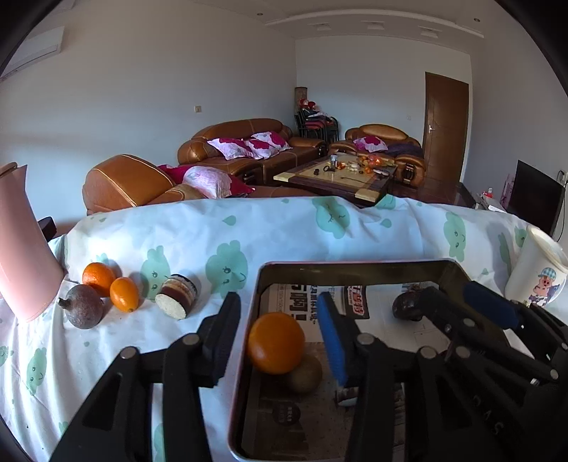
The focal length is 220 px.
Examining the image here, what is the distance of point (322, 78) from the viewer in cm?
338.7

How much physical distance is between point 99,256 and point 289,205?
0.862 ft

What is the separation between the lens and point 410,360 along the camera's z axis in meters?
0.064

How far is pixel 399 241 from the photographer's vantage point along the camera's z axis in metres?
0.208

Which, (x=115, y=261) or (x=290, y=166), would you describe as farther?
(x=290, y=166)

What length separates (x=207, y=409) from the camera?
115 millimetres

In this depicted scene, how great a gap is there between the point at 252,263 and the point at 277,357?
0.120m

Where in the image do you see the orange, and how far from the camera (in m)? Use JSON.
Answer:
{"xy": [276, 343], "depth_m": 0.115}

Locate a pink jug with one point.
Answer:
(21, 241)

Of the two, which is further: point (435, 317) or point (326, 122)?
point (326, 122)

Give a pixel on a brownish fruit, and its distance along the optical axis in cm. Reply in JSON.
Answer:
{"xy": [305, 371], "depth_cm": 12.3}

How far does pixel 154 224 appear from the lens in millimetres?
235

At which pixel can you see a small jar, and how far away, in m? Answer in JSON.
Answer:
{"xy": [178, 300], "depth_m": 0.173}

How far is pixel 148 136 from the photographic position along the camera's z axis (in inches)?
73.46

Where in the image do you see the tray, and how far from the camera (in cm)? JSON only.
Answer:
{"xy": [351, 264], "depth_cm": 18.1}

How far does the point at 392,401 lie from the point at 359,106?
14.803ft

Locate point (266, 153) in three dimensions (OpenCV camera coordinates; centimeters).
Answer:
(-13.6, -106.4, 243.6)

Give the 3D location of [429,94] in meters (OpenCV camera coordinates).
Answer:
(2.762, -2.709, 2.513)

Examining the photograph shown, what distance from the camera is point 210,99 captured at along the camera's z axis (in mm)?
2341

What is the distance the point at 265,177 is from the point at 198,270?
2126 millimetres

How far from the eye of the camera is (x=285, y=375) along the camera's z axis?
4.99 inches

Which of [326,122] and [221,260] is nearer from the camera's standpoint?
[221,260]

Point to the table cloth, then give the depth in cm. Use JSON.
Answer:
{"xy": [213, 234], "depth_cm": 22.2}
